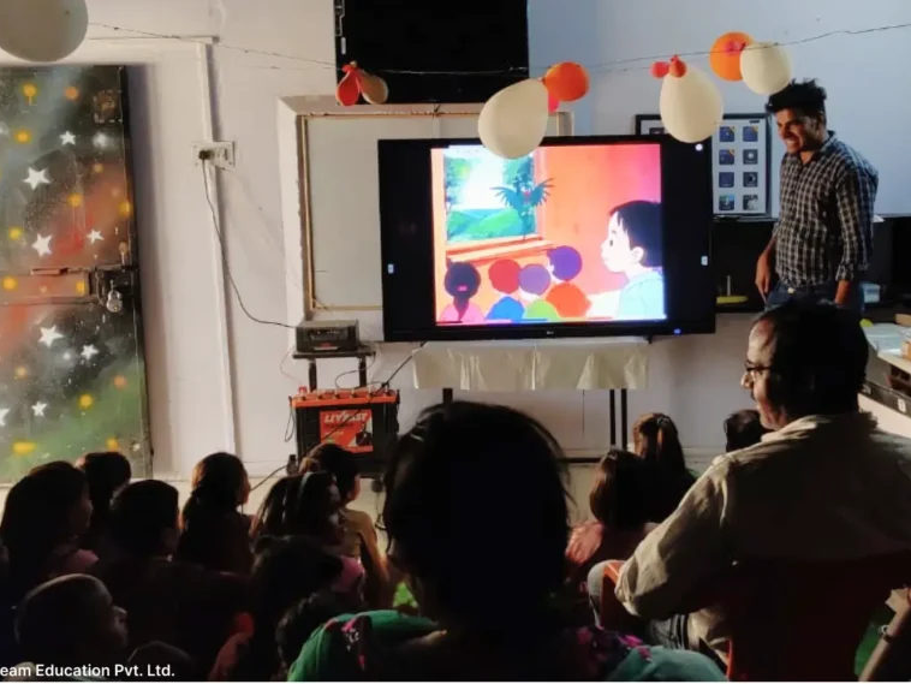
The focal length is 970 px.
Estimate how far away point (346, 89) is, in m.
4.090
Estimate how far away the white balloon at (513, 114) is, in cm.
339.1
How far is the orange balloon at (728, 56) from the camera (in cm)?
356.1
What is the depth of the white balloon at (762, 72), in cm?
341.2
